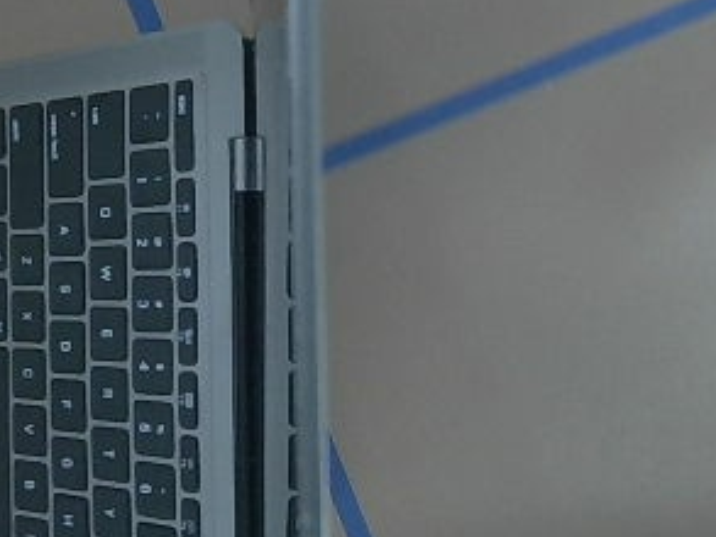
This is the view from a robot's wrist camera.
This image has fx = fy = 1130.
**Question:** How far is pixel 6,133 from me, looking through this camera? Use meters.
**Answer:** It's about 0.368 meters away.

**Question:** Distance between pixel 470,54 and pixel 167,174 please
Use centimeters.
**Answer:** I get 21.3 centimeters.

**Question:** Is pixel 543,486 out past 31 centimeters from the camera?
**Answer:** Yes

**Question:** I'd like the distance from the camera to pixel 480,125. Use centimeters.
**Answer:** Somewhere near 50.2 centimeters.

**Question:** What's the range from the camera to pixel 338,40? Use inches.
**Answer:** About 19.1 inches.

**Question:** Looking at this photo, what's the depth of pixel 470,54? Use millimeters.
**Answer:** Pixel 470,54 sits about 499 millimeters away.

